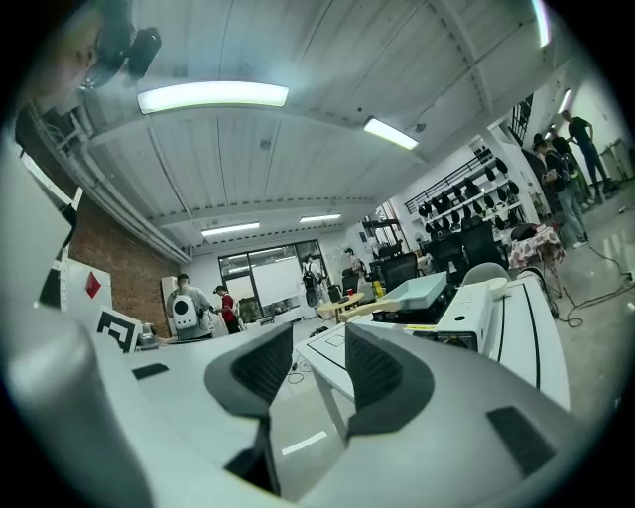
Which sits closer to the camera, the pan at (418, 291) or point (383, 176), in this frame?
pan at (418, 291)

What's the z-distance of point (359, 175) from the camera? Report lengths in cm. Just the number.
290.1

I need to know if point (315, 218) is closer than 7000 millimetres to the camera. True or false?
true

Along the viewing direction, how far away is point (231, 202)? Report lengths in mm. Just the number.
2515

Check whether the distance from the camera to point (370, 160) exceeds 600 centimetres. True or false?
false

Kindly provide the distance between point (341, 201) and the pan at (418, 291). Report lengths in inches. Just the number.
141.6

